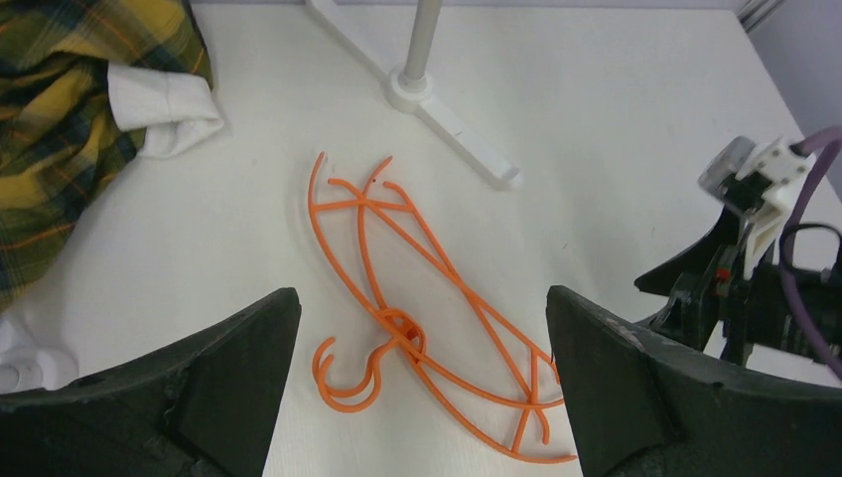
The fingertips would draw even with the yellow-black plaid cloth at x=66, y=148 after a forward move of 0.241 meters.
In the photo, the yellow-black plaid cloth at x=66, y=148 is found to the left of the gripper.
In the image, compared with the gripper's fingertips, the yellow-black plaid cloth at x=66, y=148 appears higher.
